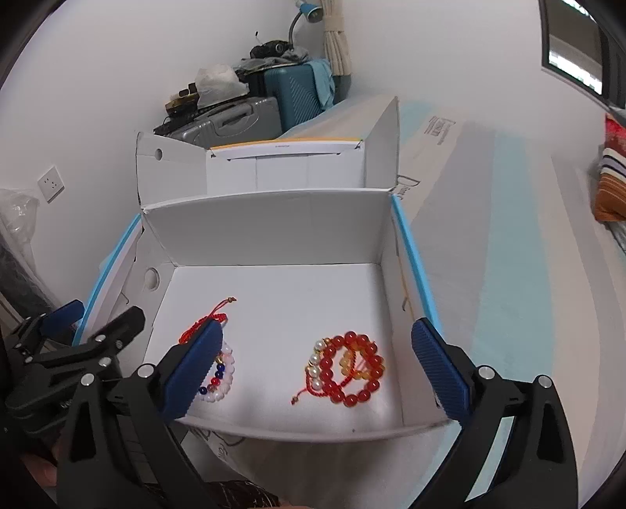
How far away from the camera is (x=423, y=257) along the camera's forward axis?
34.1 centimetres

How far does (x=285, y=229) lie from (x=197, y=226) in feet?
0.393

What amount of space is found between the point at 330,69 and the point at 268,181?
2.843 ft

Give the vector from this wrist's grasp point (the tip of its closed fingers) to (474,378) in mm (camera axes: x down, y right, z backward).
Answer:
(5, 52, 68)

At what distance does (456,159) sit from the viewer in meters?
0.603

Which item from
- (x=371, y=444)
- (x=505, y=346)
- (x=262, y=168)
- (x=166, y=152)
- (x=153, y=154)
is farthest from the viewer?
(x=262, y=168)

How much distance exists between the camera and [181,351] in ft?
0.250

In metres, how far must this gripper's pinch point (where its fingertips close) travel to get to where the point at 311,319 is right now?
0.158

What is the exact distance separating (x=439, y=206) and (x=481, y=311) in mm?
248

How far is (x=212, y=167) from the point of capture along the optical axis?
0.467 m

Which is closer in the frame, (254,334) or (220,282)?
(254,334)

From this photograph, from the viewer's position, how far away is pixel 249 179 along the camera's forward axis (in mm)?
473

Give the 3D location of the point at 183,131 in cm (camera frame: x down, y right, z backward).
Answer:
(-37.2, -41.0, -57.2)

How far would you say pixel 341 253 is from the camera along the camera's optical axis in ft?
1.063

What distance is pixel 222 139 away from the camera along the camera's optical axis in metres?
0.671

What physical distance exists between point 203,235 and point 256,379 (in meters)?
0.198

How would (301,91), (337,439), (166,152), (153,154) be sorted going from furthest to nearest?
(301,91) > (166,152) > (153,154) > (337,439)

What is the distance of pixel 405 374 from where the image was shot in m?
0.203

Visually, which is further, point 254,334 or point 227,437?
point 254,334

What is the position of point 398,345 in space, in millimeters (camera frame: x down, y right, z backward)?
(94, 83, -230)

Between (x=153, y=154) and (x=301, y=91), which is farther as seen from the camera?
(x=301, y=91)

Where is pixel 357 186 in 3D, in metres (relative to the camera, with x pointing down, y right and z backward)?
(-0.139, 0.078, -0.472)

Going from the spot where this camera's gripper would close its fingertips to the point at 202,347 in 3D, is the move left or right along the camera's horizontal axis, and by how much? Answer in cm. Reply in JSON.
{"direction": "left", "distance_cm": 5.0}

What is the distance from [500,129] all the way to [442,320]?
42.06 inches

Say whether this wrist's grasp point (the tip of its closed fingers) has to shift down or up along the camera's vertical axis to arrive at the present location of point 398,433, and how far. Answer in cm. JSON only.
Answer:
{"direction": "down", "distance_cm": 6.8}

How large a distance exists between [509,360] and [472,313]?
8.7cm

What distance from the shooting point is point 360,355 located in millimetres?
240
